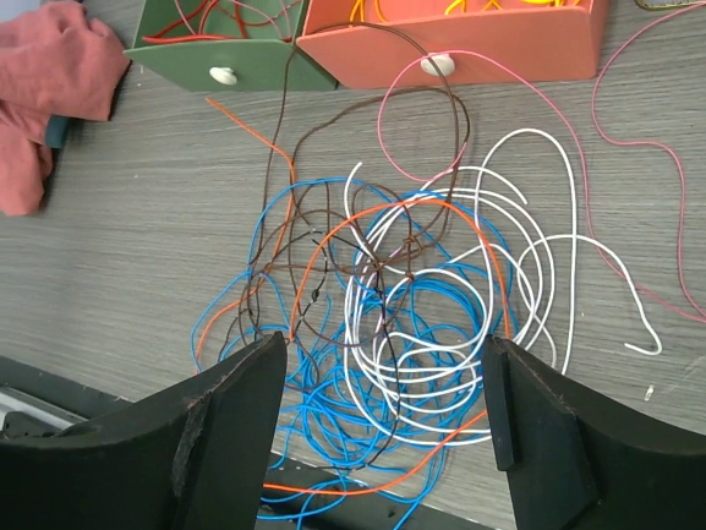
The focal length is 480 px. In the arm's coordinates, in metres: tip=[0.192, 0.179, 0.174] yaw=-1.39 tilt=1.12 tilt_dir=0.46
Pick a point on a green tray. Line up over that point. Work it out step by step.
Green tray: pixel (257, 60)
Spot straight below the gripper: (516, 364)
Offset right in the image ~ -0.171 m
Offset up in the image ~ 0.223 m
Image right, in the arm's axes = (cos(yaw), sin(yaw)) = (cos(-1.39), sin(-1.39)) = (0.180, -0.984)
Image up, in the arm's axes = (-sin(yaw), cos(yaw)) = (0.984, 0.180)
Move = offset right * image right + offset up * image up = -0.171 * (0.180, -0.984) + 0.223 * (0.984, 0.180) = (0.189, 0.208) m
New position = tip + move = (0.192, 0.179) + (0.189, 0.208) = (0.381, 0.387) m
Length of the move = sqrt(0.189**2 + 0.208**2) = 0.281 m
Lined up to begin with (within 0.02 m)? 0.281 >= 0.02, so no
